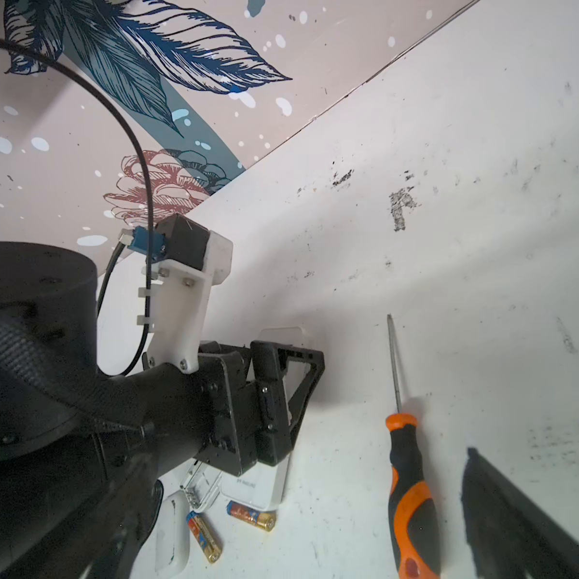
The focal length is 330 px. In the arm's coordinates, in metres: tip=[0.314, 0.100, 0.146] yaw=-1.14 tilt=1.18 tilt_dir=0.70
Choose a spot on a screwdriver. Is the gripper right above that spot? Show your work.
Screwdriver: pixel (410, 507)
Going straight down, the gripper lands at: (424, 500)
Error right in the image ≈ -0.007 m
Error up in the image ≈ -0.002 m
Image right, in the arm's axes = (cos(yaw), sin(yaw)) = (cos(-1.14), sin(-1.14)) = (0.418, -0.909)
Image up, in the arm's axes = (-sin(yaw), cos(yaw)) = (0.909, 0.418)
Move = error right · image right + error up · image up = -0.007 · (0.418, -0.909) + (-0.002) · (0.909, 0.418) = (-0.005, 0.006) m
Goal = tip + move = (0.314, 0.100) + (-0.005, 0.006) = (0.309, 0.106) m
Distance to move = √((-0.005)² + 0.006²) = 0.008 m
Lined up (within 0.02 m)? 0.008 < 0.02, so yes
